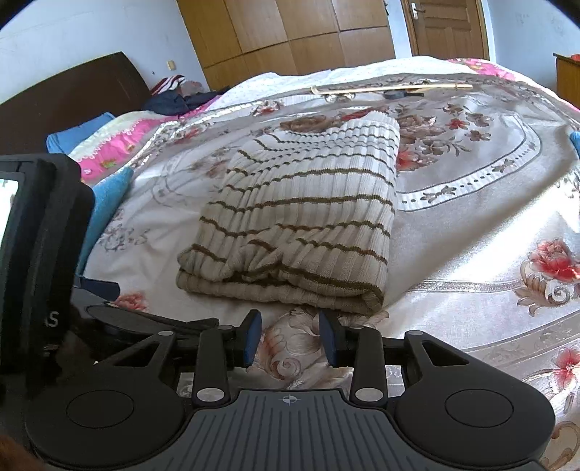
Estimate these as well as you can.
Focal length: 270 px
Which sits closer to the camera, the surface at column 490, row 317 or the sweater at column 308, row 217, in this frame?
surface at column 490, row 317

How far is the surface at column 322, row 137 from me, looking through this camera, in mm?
342

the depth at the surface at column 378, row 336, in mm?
85

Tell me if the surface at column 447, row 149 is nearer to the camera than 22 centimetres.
Nope.

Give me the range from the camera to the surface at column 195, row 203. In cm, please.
36.3

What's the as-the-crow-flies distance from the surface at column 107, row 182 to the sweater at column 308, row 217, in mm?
472

